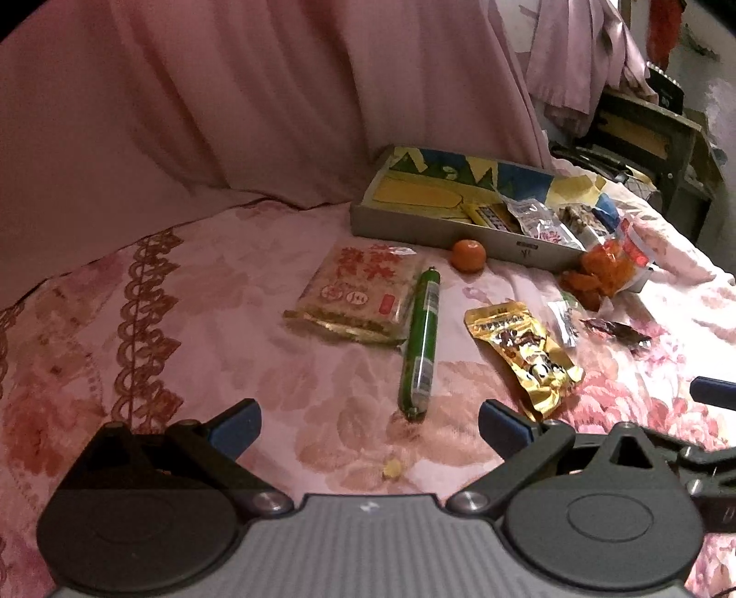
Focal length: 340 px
### Let me know how far beyond the surface at (x=184, y=428) the surface at (x=197, y=70) sits along the viewing direction. Answer in millimeters. A rough figure will do.
193 mm

### I need to know if the surface at (x=185, y=363) is closer than 400 mm to the camera. Reply YES or NO.
YES

### distance from camera to the surface at (x=472, y=373) (millimeters)? A rough figure will do.
216 mm

